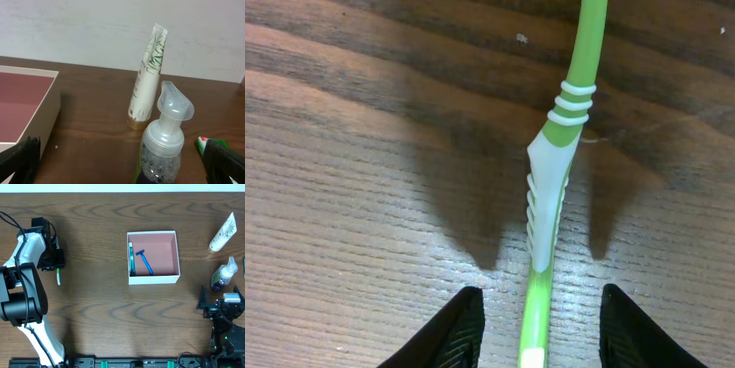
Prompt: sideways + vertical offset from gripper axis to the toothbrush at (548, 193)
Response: right by 0.5 centimetres and up by 3.4 centimetres

